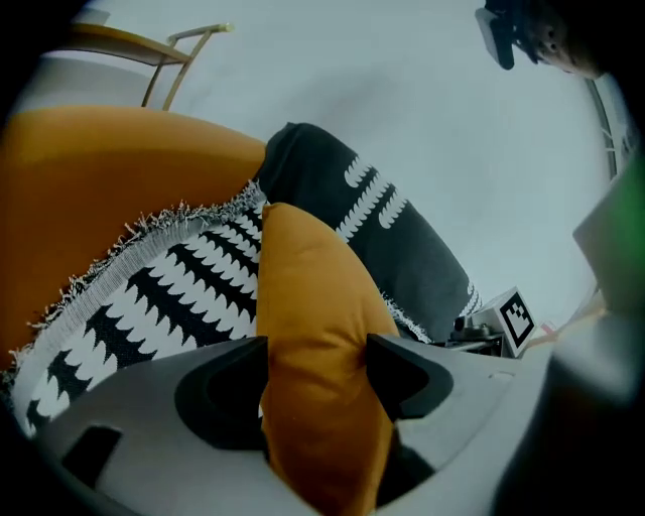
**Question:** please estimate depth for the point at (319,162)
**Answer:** 32.8 cm

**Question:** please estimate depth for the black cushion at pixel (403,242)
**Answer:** 39.3 cm

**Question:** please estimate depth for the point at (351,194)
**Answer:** 35.3 cm

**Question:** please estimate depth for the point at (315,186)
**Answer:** 34.1 cm

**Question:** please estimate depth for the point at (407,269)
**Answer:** 41.1 cm

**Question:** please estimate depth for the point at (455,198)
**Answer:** 37.8 cm

